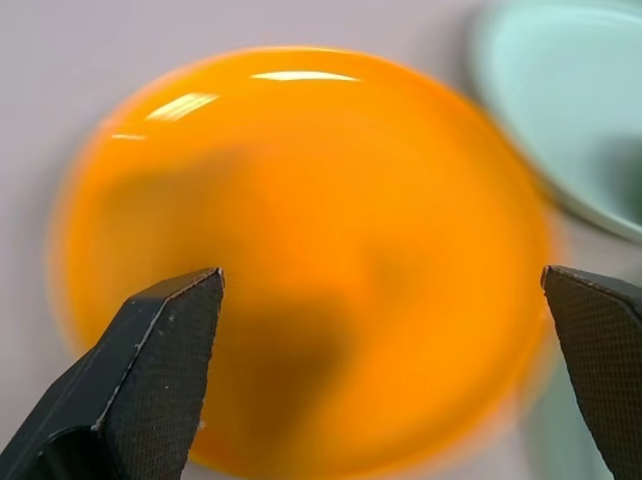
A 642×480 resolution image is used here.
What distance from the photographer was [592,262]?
0.21m

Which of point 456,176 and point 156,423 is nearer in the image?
point 156,423

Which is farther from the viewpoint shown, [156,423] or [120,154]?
[120,154]

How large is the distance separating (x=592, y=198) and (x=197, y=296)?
0.662 feet

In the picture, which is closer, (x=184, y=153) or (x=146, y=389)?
(x=146, y=389)

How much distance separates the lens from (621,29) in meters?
0.29

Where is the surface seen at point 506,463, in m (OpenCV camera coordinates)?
(0.067, 0.081, 0.164)

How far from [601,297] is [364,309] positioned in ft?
0.37

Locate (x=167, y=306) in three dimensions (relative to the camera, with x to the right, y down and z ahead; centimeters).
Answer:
(-2.4, 1.1, 7.7)

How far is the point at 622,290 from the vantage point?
76 mm

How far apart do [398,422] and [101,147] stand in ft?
0.51

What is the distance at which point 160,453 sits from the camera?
71mm

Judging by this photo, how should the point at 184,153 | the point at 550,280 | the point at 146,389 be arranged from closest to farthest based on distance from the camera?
1. the point at 146,389
2. the point at 550,280
3. the point at 184,153

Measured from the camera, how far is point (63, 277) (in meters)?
0.17

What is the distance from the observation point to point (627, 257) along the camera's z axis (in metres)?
0.21

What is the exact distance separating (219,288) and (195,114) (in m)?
0.13

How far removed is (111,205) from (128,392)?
5.56 inches

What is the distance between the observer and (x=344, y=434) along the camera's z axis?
0.16 metres

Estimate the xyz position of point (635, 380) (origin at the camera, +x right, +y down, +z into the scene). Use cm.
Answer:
(4.8, 2.2, 6.9)

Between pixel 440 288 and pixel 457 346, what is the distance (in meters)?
0.03

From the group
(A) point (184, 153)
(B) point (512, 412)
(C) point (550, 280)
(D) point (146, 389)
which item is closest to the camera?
(D) point (146, 389)

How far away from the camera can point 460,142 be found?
0.22 meters

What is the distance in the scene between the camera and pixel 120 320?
0.242ft
